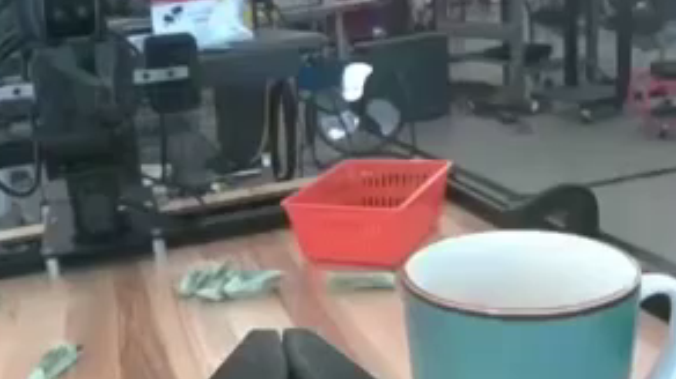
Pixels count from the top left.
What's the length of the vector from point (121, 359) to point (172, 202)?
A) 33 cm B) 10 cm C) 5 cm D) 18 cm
A
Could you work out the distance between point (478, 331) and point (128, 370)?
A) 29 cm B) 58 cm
A
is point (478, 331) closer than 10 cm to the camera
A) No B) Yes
A
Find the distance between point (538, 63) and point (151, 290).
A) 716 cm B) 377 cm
B
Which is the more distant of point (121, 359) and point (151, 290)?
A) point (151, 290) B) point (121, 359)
A
